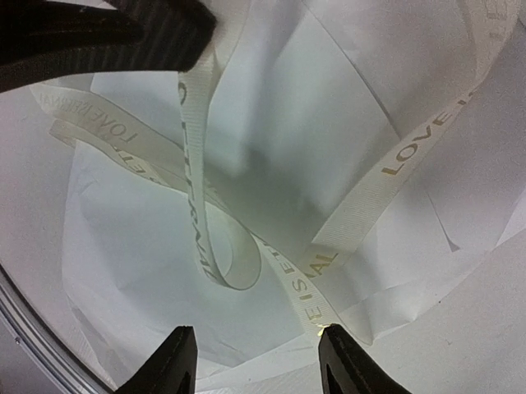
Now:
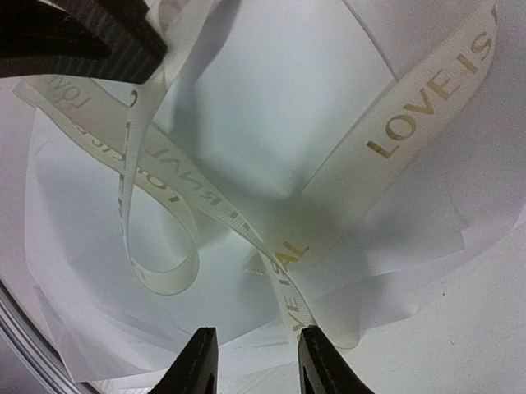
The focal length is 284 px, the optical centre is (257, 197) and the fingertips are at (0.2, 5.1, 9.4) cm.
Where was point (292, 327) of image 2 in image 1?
[315, 333]
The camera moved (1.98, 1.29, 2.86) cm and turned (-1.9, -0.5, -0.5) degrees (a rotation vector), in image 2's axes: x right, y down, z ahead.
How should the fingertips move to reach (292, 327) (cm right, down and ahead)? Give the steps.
Match in image 1: (315, 333)
Lens distortion: too large to triangulate
Estimated depth ≈ 12.7 cm
Right of the camera ≈ 1.7 cm
Down from the camera ≈ 6.3 cm
Offset = (right, down, depth) - fingertips = (1.7, 6.3, 12.7) - (0.2, 5.1, 9.4) = (1.5, 1.2, 3.3) cm
Between the fingers? no
